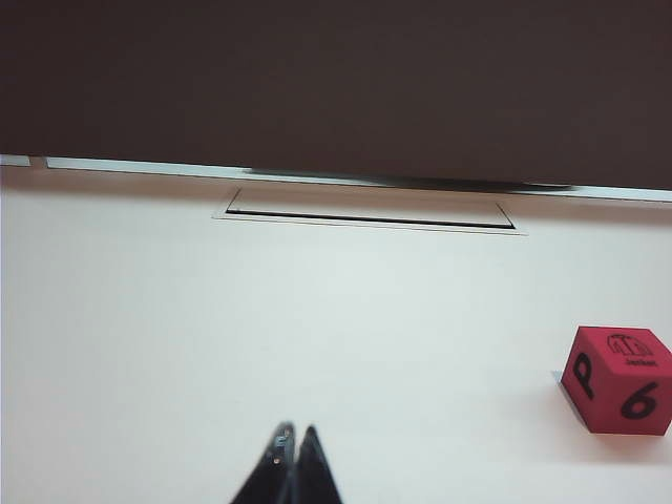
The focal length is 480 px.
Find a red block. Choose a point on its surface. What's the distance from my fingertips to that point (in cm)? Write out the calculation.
Where the fingertips would meet: at (298, 444), depth ≈ 9.5 cm
Red block: at (616, 377), depth ≈ 29.6 cm
Ahead = object depth - fingertip depth = 29.6 - 9.5 = 20.1 cm
Right of the fingertips ≈ 17.7 cm
Down from the fingertips ≈ 3.9 cm
Distance = sqrt(ahead^2 + right^2 + down^2) = sqrt(20.1^2 + 17.7^2 + 3.9^2) = 27.1 cm
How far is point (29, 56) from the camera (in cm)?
65.9
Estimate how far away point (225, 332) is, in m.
0.395
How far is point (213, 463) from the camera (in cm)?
28.2
